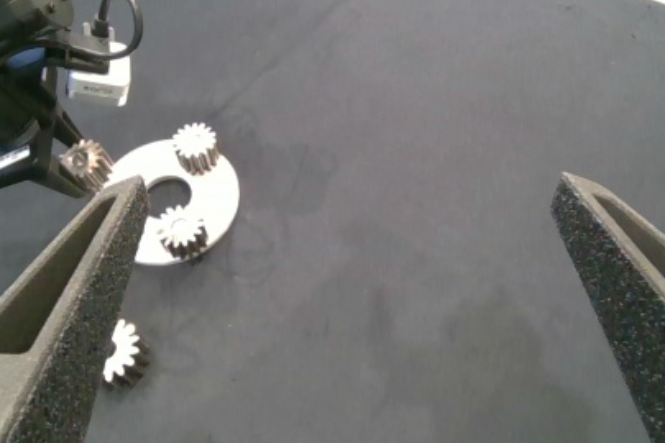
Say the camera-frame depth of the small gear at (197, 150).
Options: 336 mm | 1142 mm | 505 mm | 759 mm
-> 505 mm
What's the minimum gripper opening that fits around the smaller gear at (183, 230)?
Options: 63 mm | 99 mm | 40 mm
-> 40 mm
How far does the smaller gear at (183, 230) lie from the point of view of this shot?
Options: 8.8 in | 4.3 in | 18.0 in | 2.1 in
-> 18.0 in
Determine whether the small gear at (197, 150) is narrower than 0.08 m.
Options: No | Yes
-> Yes
